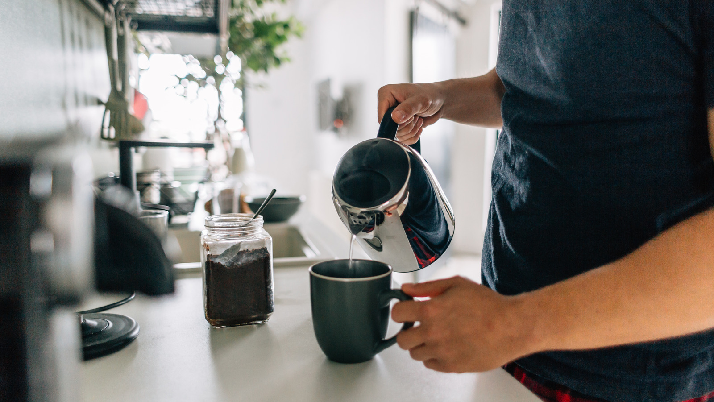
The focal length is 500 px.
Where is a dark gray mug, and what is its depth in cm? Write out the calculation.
Position in the image: (353, 308)
Edges: (348, 260), (355, 362)
Apparent span = √((355 - 348)² + (362 - 260)²) = 102 px
Physical span ≈ 10.0 cm
Distance = focal length × physical span / apparent span = 500 × 10.0 / 102 = 49.0 cm
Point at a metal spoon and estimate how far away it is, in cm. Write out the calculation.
Position in the image: (237, 246)
Edges: (221, 263), (274, 188)
Apparent span = √((274 - 221)² + (263 - 188)²) = 92 px
Physical span ≈ 10.8 cm
Distance = focal length × physical span / apparent span = 500 × 10.8 / 92 = 58.7 cm
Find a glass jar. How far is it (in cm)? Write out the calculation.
Position in the image: (236, 271)
Edges: (234, 213), (239, 323)
Apparent span = √((239 - 234)² + (323 - 213)²) = 110 px
Physical span ≈ 13.2 cm
Distance = focal length × physical span / apparent span = 500 × 13.2 / 110 = 60.0 cm
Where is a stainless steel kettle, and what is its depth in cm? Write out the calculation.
Position in the image: (392, 201)
Edges: (362, 141), (426, 266)
Apparent span = √((426 - 362)² + (266 - 141)²) = 140 px
Physical span ≈ 14.9 cm
Distance = focal length × physical span / apparent span = 500 × 14.9 / 140 = 53.2 cm
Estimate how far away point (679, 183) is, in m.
0.533
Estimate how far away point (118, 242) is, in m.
0.404
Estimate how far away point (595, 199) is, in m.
0.564
